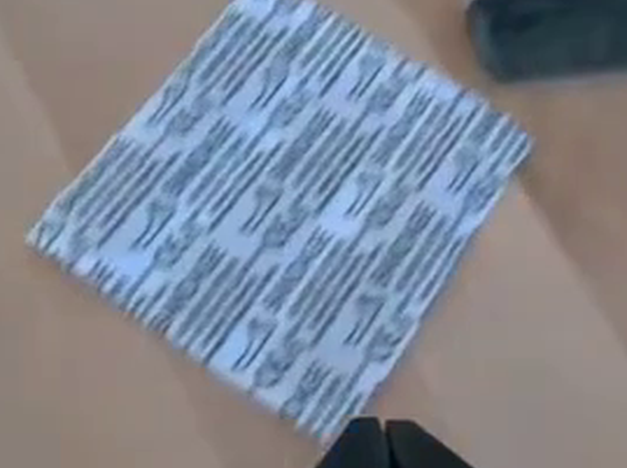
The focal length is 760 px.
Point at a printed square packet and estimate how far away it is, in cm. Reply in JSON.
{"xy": [283, 227], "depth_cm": 17.2}
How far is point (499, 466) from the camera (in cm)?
16.1
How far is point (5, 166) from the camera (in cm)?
16.9
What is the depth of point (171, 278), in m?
0.17
